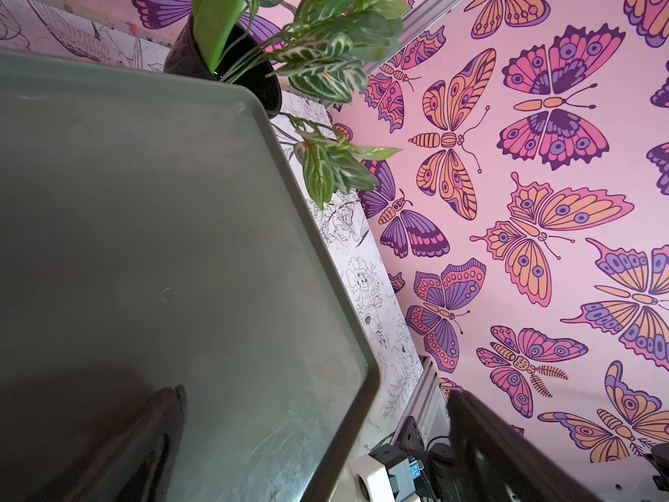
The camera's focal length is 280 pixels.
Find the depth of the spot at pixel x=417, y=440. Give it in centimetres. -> 58.1 centimetres.
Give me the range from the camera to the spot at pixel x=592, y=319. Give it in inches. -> 23.1 inches.
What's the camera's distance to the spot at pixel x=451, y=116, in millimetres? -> 624 millimetres.
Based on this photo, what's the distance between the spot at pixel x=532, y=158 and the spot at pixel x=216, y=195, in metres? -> 0.639 metres.
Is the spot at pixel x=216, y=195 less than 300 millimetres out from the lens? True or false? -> True.
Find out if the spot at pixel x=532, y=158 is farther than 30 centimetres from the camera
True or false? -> True.
